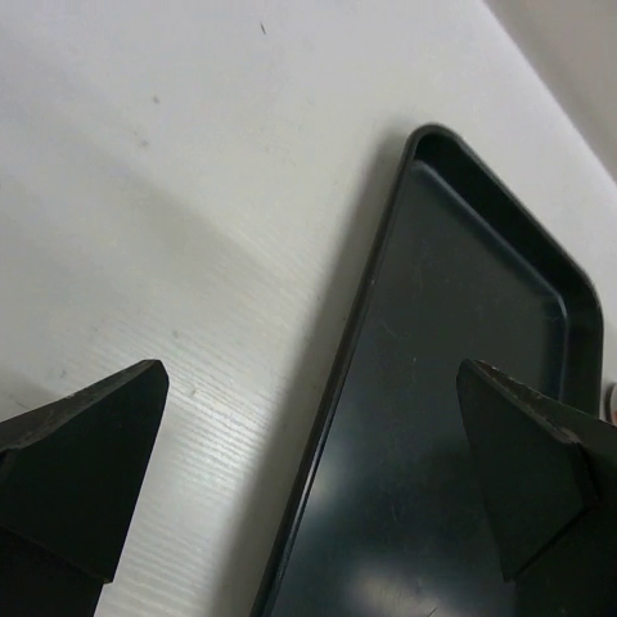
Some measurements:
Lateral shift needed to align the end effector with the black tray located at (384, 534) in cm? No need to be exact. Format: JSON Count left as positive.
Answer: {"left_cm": -4}
